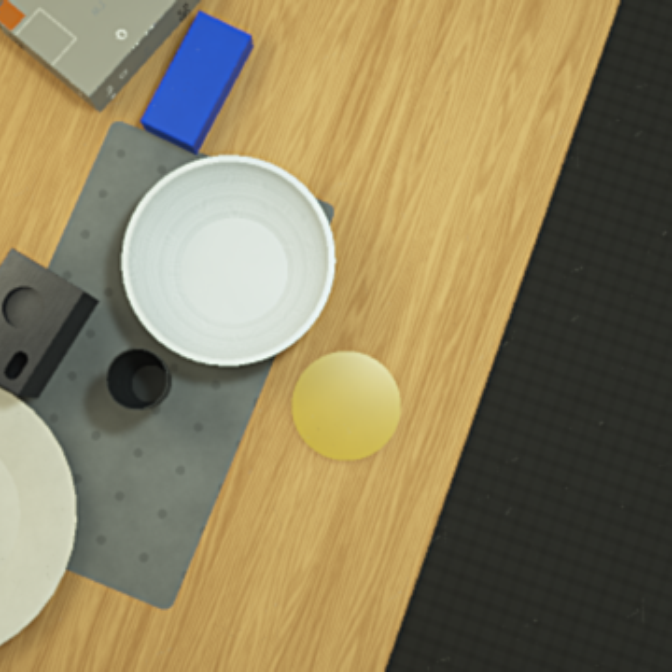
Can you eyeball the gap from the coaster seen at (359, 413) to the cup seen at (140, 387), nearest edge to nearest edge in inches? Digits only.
4.2
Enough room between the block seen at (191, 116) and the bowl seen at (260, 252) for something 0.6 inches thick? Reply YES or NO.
YES
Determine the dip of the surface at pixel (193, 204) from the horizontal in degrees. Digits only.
46
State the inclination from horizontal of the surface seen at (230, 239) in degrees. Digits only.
0
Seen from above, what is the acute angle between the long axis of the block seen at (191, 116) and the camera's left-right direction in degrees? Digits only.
64
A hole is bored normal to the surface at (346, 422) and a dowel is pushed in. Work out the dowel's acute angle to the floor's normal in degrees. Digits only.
0
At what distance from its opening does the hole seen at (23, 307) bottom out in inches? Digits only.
0.4
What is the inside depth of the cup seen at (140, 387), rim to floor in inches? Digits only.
2.5
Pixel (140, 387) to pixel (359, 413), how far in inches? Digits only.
7.7
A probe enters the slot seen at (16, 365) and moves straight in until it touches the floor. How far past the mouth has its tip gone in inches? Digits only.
1.0
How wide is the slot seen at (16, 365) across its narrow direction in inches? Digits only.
0.5
